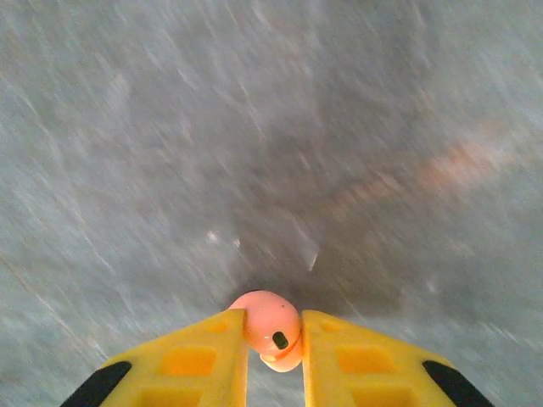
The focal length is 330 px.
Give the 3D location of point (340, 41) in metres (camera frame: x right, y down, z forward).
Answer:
(0.013, -0.033, 0.067)

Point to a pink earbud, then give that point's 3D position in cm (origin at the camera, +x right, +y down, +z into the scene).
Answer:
[267, 320], at (-0.2, 3.2, 8.7)

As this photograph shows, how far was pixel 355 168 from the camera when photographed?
7.8 cm

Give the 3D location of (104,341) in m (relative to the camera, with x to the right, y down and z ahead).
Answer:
(-0.067, 0.055, 0.129)

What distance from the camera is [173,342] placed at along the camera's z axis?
72mm

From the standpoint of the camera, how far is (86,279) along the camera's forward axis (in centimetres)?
11.6

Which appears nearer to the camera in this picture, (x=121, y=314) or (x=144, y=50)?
(x=144, y=50)

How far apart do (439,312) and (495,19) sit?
0.07 metres

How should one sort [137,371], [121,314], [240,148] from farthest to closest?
[121,314] > [240,148] > [137,371]

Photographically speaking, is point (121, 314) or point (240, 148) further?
point (121, 314)

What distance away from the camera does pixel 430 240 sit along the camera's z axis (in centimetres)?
8.1

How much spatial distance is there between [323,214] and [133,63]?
5.9 centimetres

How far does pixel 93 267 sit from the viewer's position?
11.2cm

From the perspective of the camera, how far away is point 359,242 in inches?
3.37

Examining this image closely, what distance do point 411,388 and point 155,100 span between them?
0.269 feet

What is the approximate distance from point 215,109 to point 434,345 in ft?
0.29

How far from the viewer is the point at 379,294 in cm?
9.1

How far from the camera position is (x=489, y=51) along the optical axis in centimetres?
6.2
